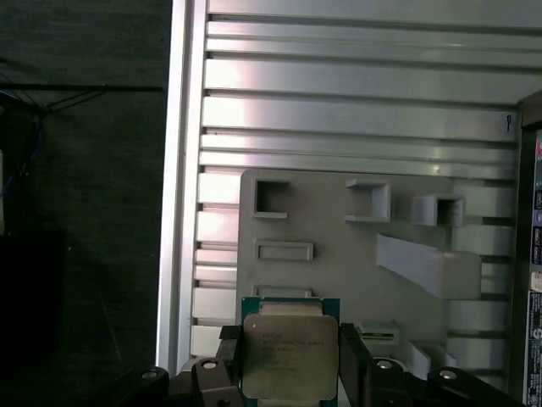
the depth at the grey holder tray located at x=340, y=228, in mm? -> 343 millimeters.
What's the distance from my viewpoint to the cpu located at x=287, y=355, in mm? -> 149 millimeters.
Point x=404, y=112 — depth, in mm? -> 350 millimeters.
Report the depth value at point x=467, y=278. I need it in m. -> 0.202 meters.
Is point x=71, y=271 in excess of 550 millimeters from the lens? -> Yes.
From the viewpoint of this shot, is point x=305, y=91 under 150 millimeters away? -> No.
